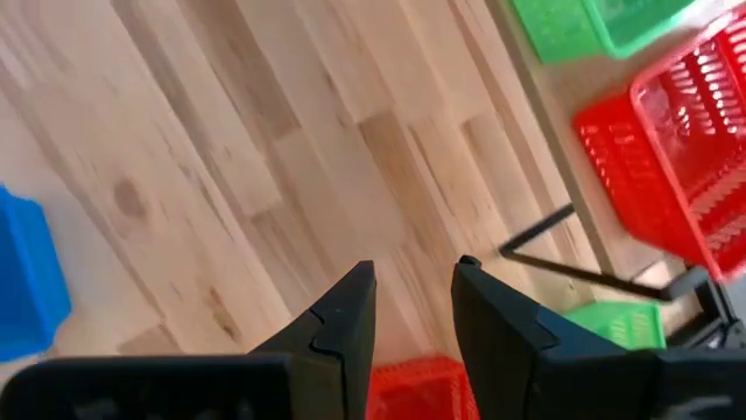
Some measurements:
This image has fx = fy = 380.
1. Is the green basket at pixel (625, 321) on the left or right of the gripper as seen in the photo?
Right.
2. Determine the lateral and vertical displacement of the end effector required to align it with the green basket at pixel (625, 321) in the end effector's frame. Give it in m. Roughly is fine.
0.25 m to the right, then 0.19 m down.
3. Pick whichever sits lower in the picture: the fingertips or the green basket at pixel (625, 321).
The green basket at pixel (625, 321).
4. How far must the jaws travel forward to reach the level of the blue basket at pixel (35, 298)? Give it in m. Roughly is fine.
Roughly 0.12 m.
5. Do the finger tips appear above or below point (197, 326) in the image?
Above.
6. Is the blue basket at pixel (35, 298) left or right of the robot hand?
Left.
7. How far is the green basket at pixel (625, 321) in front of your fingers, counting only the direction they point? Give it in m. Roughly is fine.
Roughly 0.23 m.
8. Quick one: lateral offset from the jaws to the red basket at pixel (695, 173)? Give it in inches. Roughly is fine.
8 in to the right.
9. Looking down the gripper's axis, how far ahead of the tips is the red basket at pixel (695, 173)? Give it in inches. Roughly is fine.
Roughly 5 in.
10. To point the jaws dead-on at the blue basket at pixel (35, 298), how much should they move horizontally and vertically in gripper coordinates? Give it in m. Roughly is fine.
0.24 m to the left, then 0.08 m down.
